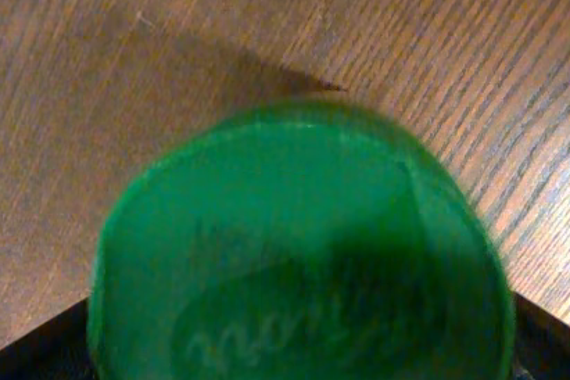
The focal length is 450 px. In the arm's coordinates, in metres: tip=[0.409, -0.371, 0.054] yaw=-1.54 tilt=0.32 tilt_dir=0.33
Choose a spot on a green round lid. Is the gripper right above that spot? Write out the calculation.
Green round lid: pixel (300, 282)
Spot straight below the gripper: (300, 316)
Offset right in the picture ≈ 0.003 m
Offset up in the picture ≈ 0.018 m
Picture right, in the arm's axes = (cos(yaw), sin(yaw)) = (cos(-1.54), sin(-1.54)) = (0.031, -1.000)
Picture up, in the arm's axes = (-sin(yaw), cos(yaw)) = (1.000, 0.031)
Move = offset right * picture right + offset up * picture up = 0.003 * (0.031, -1.000) + 0.018 * (1.000, 0.031) = (0.018, -0.002) m
New position = tip + move = (0.409, -0.371) + (0.018, -0.002) = (0.427, -0.373) m
Distance to move = sqrt(0.018^2 + (-0.002)^2) = 0.018 m
Lined up (within 0.02 m)? 0.018 < 0.02, so yes
